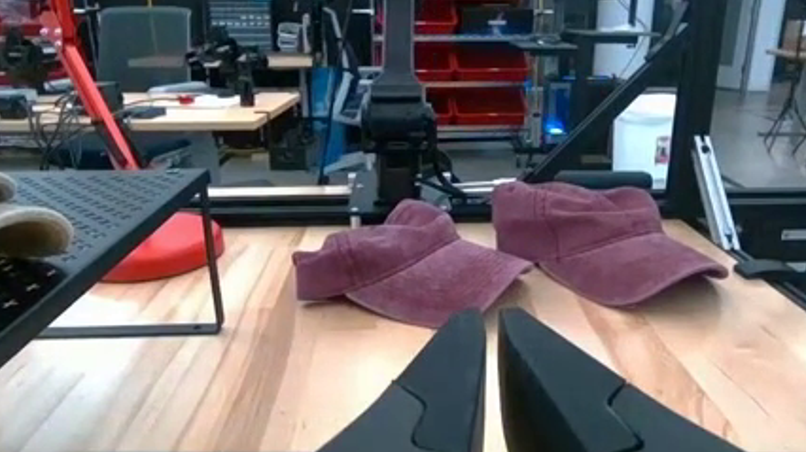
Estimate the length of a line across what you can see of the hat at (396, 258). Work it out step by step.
Real size ≈ 17.3 cm
Edge pixels: (323, 242), (510, 283)
Size in the image = sqrt((510 - 323)^2 + (283 - 242)^2) = 191 px
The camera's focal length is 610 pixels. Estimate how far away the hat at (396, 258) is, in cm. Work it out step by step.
Depth = focal length * real size / size in the image = 610 * 17.3 / 191 = 55.3 cm
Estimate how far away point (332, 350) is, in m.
0.480
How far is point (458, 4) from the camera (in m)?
4.013
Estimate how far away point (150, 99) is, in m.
2.464
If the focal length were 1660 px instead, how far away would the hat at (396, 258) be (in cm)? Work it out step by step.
Depth = focal length * real size / size in the image = 1660 * 17.3 / 191 = 150.4 cm
